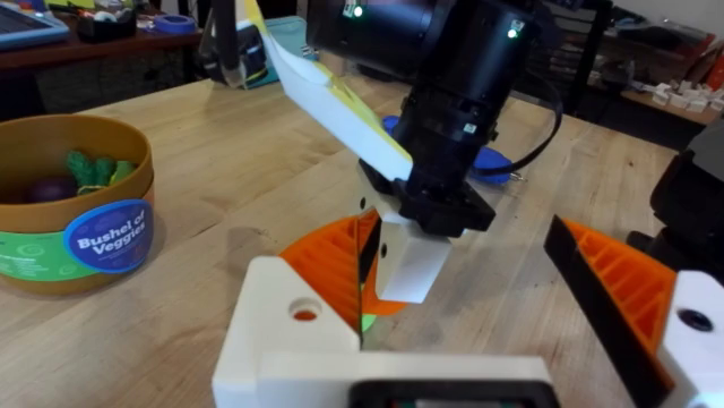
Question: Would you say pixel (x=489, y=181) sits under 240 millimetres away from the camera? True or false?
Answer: false

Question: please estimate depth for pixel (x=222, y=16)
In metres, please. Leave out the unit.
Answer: 0.188

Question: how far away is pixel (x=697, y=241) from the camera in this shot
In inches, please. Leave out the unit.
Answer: 14.0

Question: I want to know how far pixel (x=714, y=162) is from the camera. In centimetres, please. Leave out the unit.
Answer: 32.7

